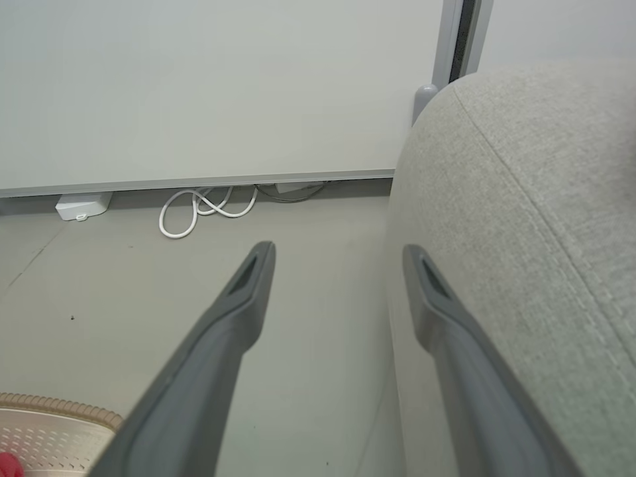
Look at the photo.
Query: Estimate the camera's range to the seat at (x=583, y=232). A rough figure will do.
Result: 12 cm
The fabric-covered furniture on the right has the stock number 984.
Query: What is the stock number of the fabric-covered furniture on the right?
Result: 984
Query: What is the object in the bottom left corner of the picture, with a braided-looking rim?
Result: Basket
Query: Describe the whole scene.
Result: Two grey gripper fingers reach out over a plain, light grey floor. A rounded piece of furniture covered in grey fabric fills the right side, and a basket with something red in it is at the bottom left. At the back is a large white panel, with a looped white cable and a small white box by its lower edge.
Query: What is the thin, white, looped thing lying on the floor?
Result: A white cable
Query: How far apart, point to point, are point (x=154, y=337) and the seat at (x=583, y=232)? A rough figure will do.
Result: 53 cm
